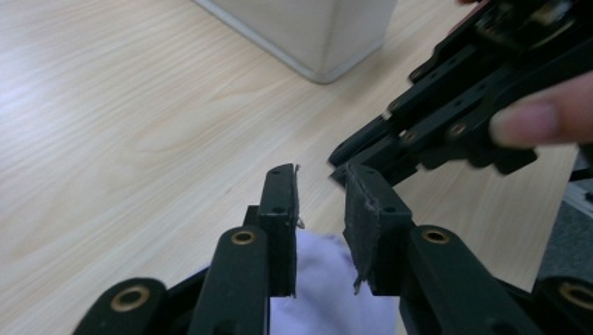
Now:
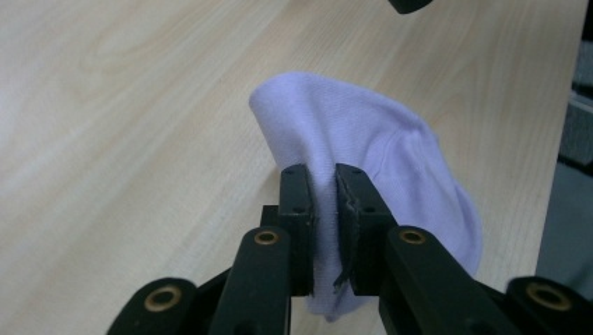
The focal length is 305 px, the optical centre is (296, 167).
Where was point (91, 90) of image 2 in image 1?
[122, 181]
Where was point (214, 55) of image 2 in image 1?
[230, 165]
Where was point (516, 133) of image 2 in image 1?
hidden
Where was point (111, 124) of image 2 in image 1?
[129, 216]
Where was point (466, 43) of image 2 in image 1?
[453, 188]
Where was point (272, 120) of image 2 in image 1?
hidden
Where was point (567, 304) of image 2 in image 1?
on the gripper
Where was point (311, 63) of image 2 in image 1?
[310, 186]
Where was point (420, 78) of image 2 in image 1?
hidden
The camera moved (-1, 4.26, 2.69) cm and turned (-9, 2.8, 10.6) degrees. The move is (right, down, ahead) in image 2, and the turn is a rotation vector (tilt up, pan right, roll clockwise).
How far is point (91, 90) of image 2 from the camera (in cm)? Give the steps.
In image 1: (122, 181)
Lens distortion: small
Corrected for the turn = (122, 181) rotated by (9, -2.8, -10.6) degrees = (104, 167)
Parallax in y = 167 − 90 = 77 px
Pixels from centre = 167 − 167 = 0 px
Depth = (focal length × move down − pixels from centre × move ahead) / parallax = (305 × 4.26 − 0 × 2.69) / 77 = (1299.3 − 0) / 77 = 1299.3 / 77 = 16.9 cm
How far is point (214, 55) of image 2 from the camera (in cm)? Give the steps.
In image 1: (230, 165)
Lens distortion: small
Corrected for the turn = (230, 165) rotated by (9, -2.8, -10.6) degrees = (210, 131)
Parallax in y = 131 − 55 = 76 px
Pixels from centre = 131 − 167 = -36 px
Depth = (focal length × move down − pixels from centre × move ahead) / parallax = (305 × 4.26 − (-36) × 2.69) / 76 = (1299.3 − (-96.84)) / 76 = 1396.14 / 76 = 18.4 cm
